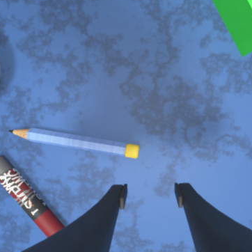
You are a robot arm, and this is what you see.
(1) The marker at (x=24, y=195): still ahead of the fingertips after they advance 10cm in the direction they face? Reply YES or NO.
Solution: NO
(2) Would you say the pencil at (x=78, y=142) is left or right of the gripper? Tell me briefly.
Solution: The answer is left.
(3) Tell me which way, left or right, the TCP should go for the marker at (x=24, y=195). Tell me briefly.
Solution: For the marker at (x=24, y=195), it's left.
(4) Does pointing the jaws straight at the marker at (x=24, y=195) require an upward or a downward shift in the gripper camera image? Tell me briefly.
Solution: Down, in the camera frame.
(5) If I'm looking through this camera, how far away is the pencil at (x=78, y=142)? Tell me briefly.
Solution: Its depth is about 14.8cm.
